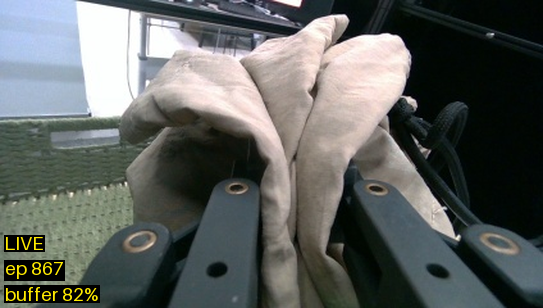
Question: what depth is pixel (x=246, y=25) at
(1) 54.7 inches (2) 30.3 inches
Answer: 1

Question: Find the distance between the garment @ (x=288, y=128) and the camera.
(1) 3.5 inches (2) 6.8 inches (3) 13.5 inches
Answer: 1

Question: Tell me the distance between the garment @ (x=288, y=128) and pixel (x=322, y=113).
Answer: 0.4 inches

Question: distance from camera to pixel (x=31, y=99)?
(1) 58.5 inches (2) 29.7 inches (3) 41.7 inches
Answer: 1

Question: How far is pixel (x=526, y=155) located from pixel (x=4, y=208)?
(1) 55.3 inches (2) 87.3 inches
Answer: 1

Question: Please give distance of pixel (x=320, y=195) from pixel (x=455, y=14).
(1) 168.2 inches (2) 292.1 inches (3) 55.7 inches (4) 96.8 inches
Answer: 3

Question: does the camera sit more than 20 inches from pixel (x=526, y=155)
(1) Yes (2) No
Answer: 1

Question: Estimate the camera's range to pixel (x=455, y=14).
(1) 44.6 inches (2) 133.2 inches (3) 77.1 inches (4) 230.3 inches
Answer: 1

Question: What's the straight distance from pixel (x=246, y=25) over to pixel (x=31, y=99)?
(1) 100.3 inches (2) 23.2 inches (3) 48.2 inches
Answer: 3

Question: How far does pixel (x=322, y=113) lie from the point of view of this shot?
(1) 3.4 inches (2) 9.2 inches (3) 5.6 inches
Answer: 1

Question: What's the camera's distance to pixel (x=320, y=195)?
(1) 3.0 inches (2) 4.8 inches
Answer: 1

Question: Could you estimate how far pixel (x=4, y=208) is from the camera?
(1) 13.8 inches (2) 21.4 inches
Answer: 1

